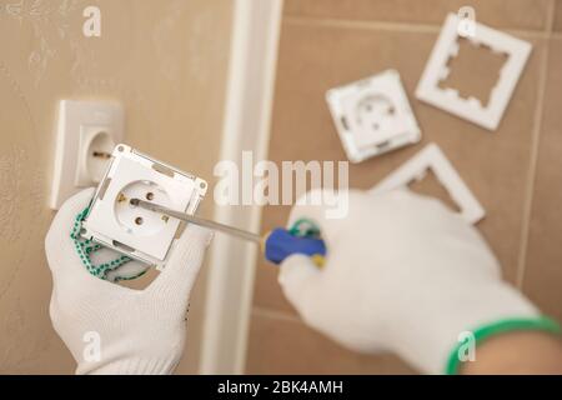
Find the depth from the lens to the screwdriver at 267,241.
About 65.3 cm.
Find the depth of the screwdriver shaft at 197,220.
About 69.8 cm.
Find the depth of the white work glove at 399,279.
About 58.2 cm.
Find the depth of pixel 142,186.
About 74.8 cm.
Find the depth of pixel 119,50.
About 76.9 cm.
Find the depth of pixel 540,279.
About 98.5 cm.
